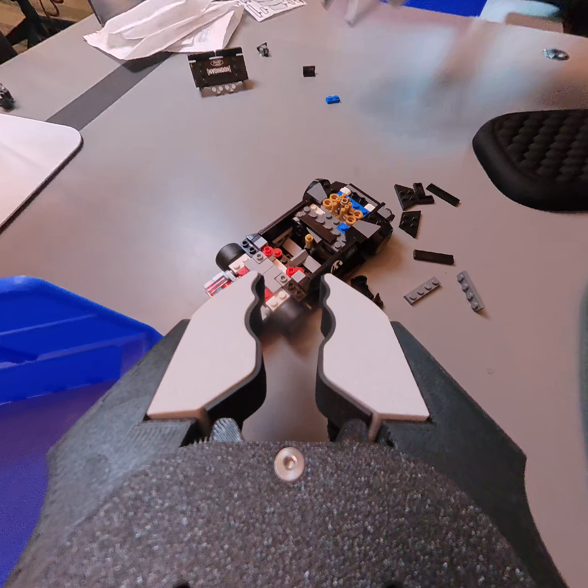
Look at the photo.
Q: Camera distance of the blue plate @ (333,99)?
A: 30.0 cm
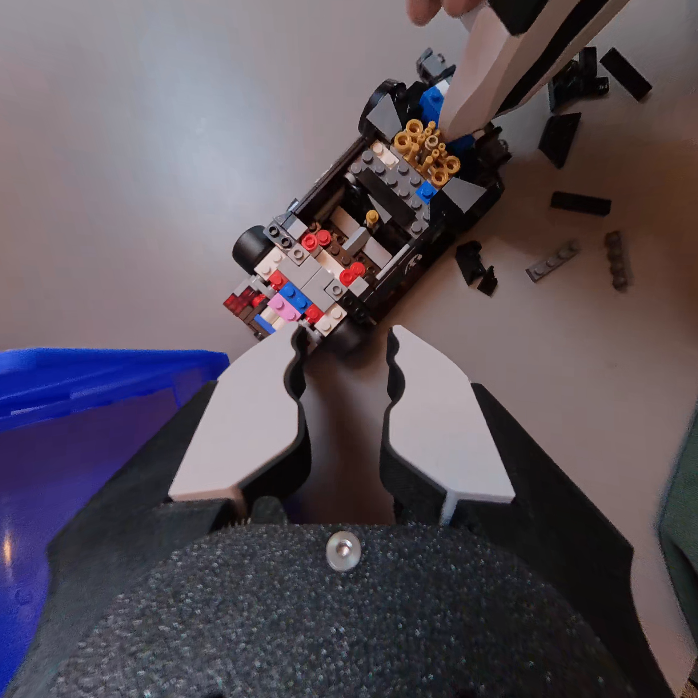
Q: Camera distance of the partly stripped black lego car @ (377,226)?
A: 14.8 cm
